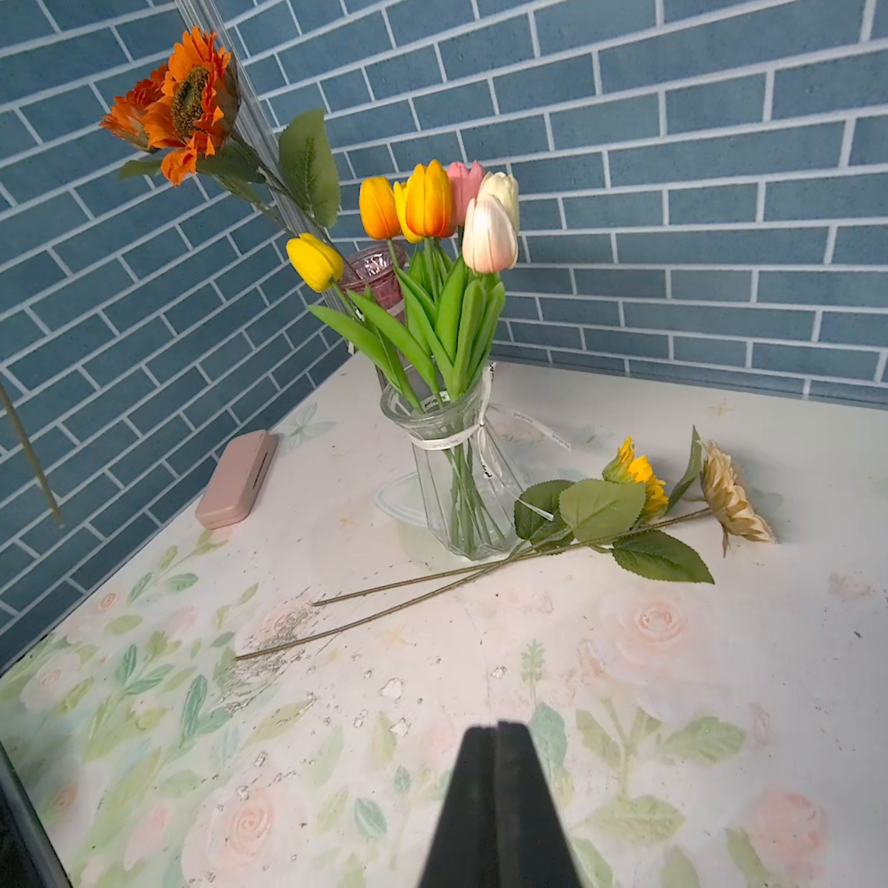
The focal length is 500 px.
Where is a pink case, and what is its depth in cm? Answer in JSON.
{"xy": [243, 467], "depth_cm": 72.1}
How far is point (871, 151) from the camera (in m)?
0.419
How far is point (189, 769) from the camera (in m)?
0.457
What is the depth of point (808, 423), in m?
0.537
